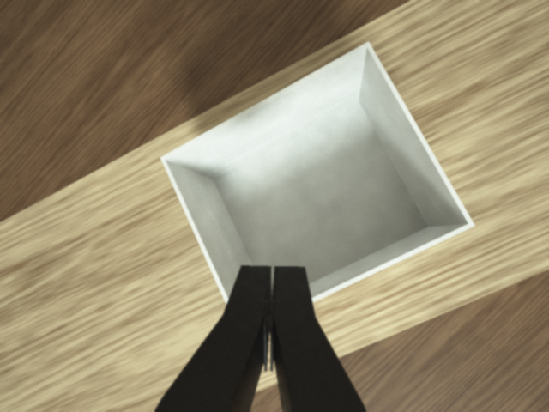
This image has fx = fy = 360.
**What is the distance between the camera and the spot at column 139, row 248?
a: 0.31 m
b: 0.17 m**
a

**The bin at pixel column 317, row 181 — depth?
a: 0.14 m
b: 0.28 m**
b

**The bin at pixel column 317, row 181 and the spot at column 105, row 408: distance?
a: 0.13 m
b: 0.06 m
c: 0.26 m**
c

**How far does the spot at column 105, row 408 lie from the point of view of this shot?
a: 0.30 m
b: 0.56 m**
a

